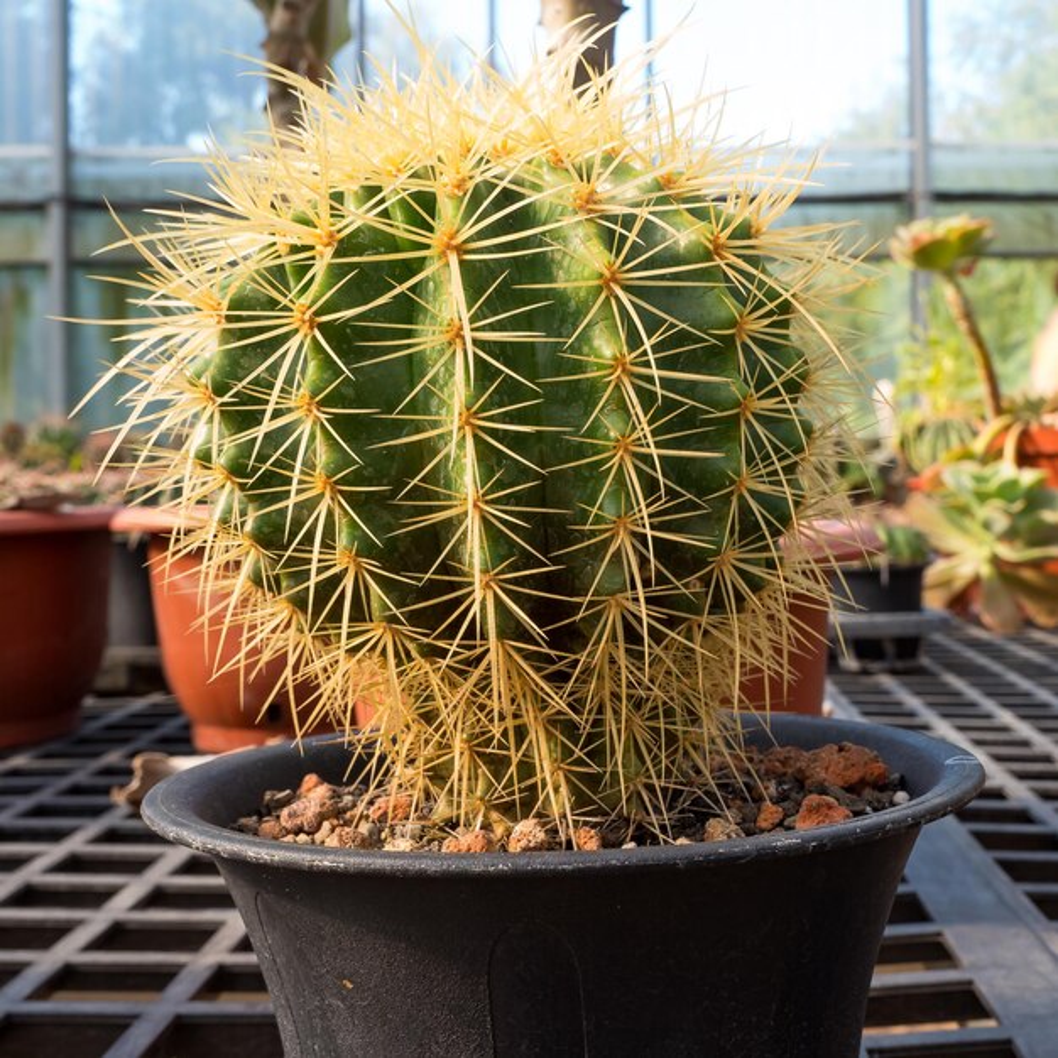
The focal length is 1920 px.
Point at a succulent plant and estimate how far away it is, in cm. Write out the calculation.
Position in the image: (501, 426)
Opposite edges: (372, 88), (663, 832)
Size in the image = sqrt((663 - 372)**2 + (832 - 88)**2) = 799 px
Physical size ~ 18.6 cm
Depth = focal length * physical size / size in the image = 1920 * 18.6 / 799 = 44.7 cm
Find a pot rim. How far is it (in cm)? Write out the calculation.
Position in the image: (379, 862)
Opposite edges: (163, 835), (974, 795)
Size in the image = sqrt((974 - 163)**2 + (835 - 795)**2) = 812 px
Physical size ~ 18.4 cm
Depth = focal length * physical size / size in the image = 1920 * 18.4 / 812 = 43.5 cm
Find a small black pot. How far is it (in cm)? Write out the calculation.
Position in the image: (570, 925)
Opposite edges: (252, 925), (888, 911)
Size in the image = sqrt((888 - 252)**2 + (925 - 911)**2) = 636 px
Physical size ~ 14.3 cm
Depth = focal length * physical size / size in the image = 1920 * 14.3 / 636 = 43.2 cm
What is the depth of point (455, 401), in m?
0.43
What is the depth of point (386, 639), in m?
0.45
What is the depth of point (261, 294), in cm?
45.4
